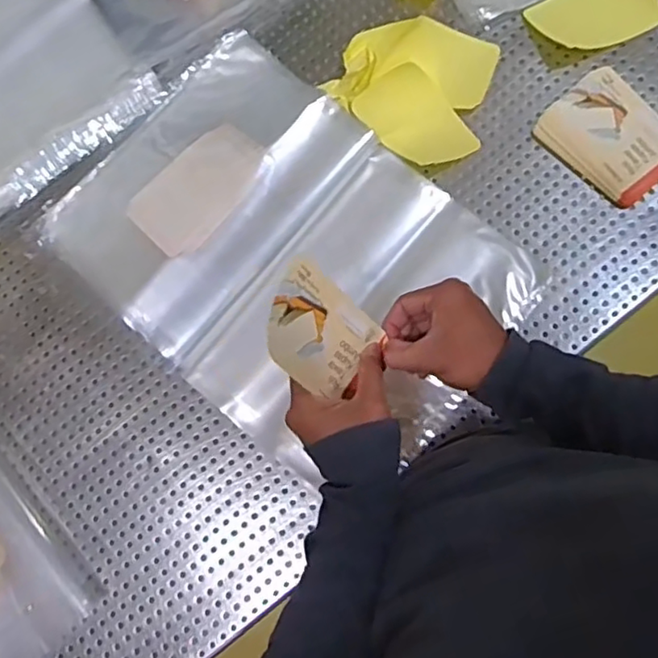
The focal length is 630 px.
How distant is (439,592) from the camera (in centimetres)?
36.0

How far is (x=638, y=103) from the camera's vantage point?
66.0cm

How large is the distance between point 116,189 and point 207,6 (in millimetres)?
246

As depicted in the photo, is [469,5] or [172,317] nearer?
[172,317]

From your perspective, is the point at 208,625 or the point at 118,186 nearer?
the point at 208,625

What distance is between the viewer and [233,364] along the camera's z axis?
0.64 m

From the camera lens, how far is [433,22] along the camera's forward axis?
0.67m

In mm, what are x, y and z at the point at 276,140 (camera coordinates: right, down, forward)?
(-55, -199, 666)

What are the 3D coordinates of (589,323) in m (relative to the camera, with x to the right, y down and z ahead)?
(0.259, -0.005, 0.626)

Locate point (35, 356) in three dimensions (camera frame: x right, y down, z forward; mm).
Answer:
(-312, 29, 670)

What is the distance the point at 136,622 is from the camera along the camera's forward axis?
0.60m

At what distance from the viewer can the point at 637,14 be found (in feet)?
2.19

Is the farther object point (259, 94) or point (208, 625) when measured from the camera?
point (259, 94)

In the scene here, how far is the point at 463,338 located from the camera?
0.48m

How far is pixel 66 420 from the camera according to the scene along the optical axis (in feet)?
2.14

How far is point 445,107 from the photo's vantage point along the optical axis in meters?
0.68

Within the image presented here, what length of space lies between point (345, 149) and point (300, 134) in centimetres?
5.0

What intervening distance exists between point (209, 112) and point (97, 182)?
0.474 ft

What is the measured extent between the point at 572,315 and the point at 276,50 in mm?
434

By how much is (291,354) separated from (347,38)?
445 mm

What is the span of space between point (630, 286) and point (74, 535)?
60.7cm
